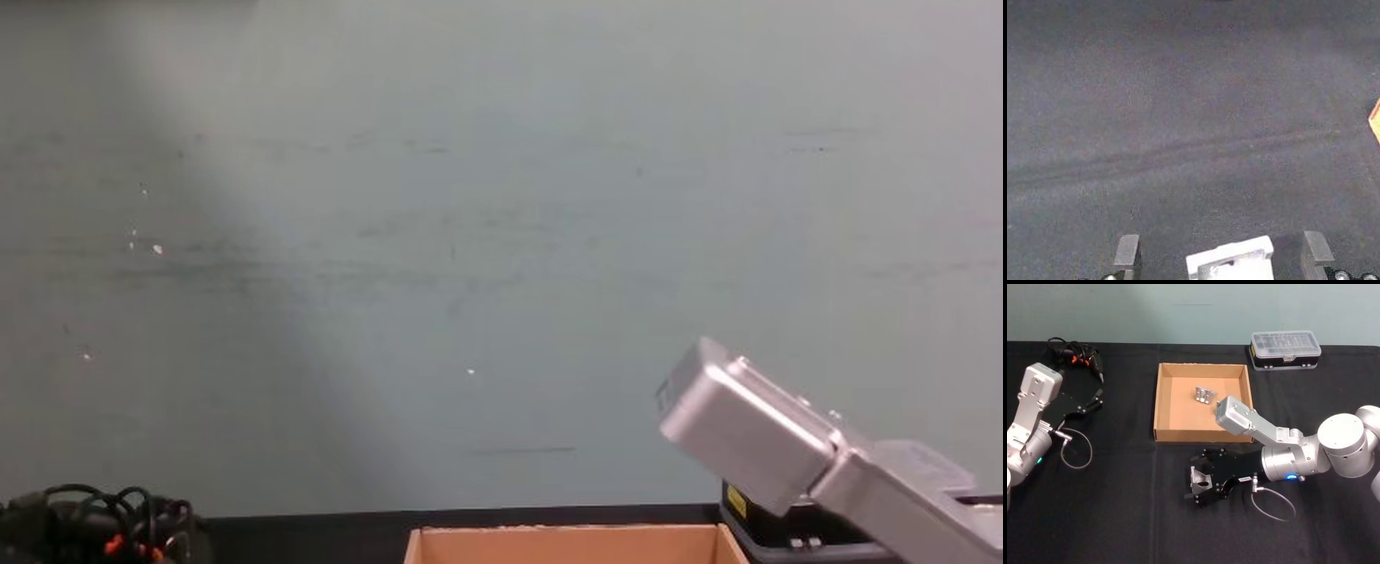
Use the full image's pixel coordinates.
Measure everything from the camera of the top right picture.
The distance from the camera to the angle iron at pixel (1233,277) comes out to 19 centimeters.
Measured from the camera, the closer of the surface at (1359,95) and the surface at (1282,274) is the surface at (1282,274).
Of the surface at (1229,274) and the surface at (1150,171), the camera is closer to the surface at (1229,274).
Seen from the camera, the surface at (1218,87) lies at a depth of 26 centimeters.
